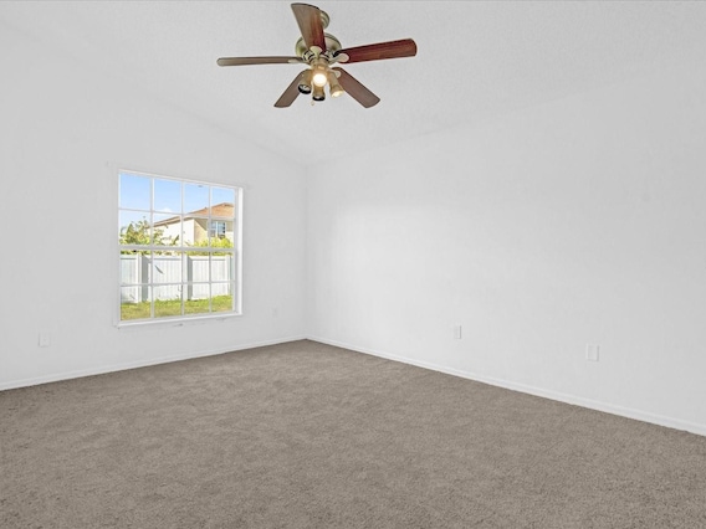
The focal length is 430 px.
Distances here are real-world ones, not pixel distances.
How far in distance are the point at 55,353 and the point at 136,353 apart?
71cm

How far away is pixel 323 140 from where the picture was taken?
5.06 metres

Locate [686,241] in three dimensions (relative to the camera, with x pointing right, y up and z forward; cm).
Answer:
(228, 16, 291)

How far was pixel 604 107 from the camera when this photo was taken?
3.27 m

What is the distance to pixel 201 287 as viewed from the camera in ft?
17.4

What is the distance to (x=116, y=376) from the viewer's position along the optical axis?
4.11 metres

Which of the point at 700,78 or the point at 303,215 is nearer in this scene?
the point at 700,78

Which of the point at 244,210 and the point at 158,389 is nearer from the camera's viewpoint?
the point at 158,389

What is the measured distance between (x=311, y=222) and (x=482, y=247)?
8.66 feet

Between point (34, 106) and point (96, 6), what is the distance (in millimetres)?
1181

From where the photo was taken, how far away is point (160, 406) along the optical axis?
3.30 metres

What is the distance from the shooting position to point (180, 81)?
13.9ft

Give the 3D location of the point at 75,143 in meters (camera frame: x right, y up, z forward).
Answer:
(-2.64, 1.15, 4.09)

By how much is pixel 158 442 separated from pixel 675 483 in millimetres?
2901

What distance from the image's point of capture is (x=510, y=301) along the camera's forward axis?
12.7 ft

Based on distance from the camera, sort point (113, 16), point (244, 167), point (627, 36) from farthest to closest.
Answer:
1. point (244, 167)
2. point (113, 16)
3. point (627, 36)

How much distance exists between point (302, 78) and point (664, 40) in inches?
91.5

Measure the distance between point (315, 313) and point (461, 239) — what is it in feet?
8.18

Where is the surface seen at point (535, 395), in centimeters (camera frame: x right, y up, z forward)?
(155, -112, 364)

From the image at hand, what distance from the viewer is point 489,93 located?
3589 millimetres

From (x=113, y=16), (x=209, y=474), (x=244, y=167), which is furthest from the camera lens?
(x=244, y=167)

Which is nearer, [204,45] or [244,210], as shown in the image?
[204,45]

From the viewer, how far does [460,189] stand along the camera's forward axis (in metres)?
4.24
